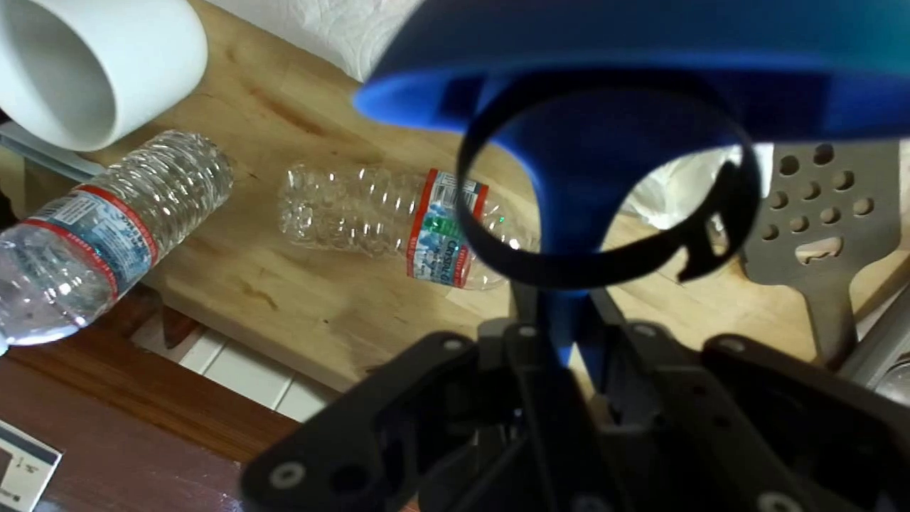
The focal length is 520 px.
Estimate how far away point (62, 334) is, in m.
0.283
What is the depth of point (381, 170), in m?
0.355
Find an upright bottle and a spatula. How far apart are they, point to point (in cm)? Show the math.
Upright bottle: at (107, 227), depth ≈ 29.2 cm
Spatula: at (857, 231), depth ≈ 32.4 cm
Offset across the image ≈ 44.3 cm
Depth offset = 32.4 − 29.2 = 3.2 cm
Distance = √(offset across the image² + depth offset²) = √(44.3² + 3.2²) = 44.4 cm
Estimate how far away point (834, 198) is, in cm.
31.0
